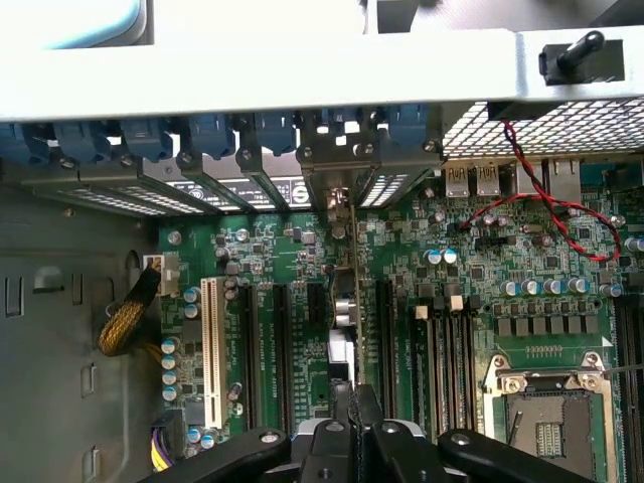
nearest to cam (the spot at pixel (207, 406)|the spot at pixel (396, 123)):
The spot at pixel (396, 123).
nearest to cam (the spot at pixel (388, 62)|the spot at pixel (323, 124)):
The spot at pixel (388, 62).
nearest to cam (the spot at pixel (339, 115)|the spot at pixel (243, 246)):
The spot at pixel (339, 115).
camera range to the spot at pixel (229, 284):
23.0 cm.
